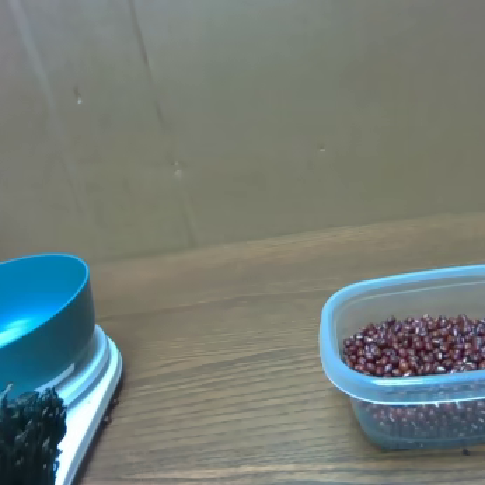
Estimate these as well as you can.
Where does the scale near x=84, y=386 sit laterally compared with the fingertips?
It's 15.9 cm left.
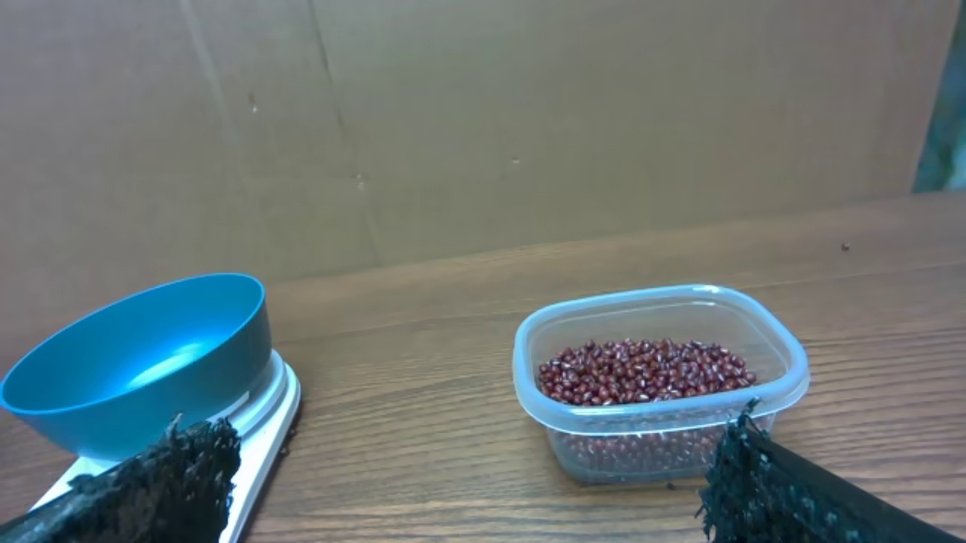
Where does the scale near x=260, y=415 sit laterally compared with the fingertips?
It's 15.9 cm left.
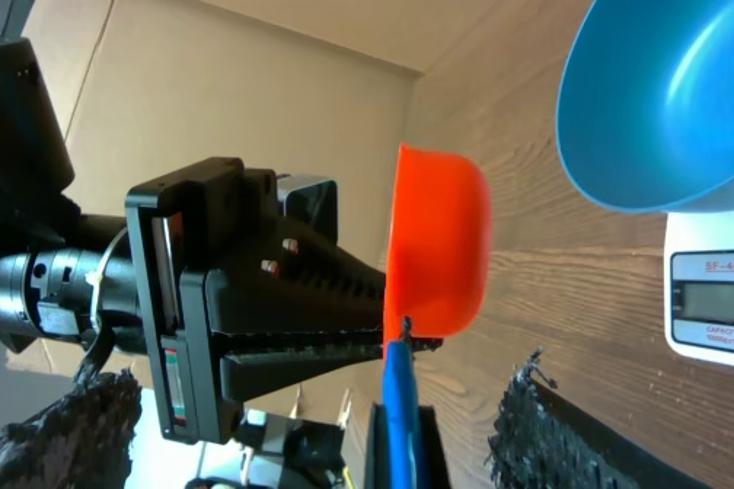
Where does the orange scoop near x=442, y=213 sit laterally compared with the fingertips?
It's 2.9 cm right.
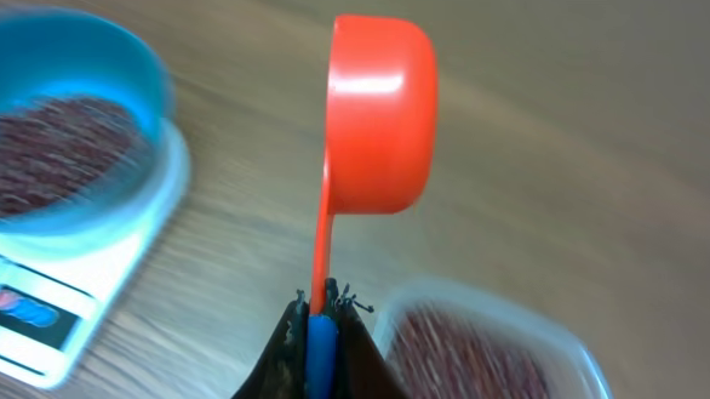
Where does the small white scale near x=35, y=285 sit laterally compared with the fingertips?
It's 21.1 cm left.
